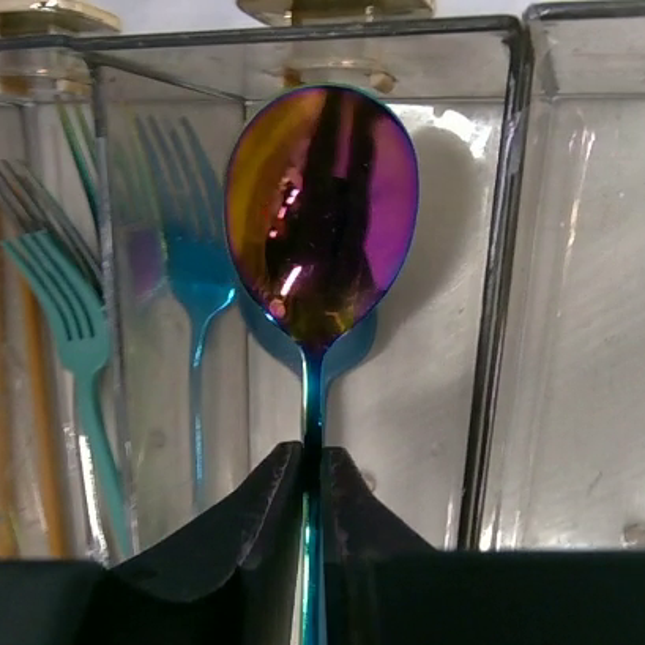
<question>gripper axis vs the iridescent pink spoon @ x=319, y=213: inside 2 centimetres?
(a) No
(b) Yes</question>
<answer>(a) No</answer>
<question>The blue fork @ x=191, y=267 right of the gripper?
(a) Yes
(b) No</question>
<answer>(b) No</answer>
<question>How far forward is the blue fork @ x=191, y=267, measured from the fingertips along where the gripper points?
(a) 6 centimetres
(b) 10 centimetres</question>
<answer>(a) 6 centimetres</answer>
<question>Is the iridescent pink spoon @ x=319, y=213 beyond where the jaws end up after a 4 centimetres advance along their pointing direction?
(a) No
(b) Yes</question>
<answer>(a) No</answer>
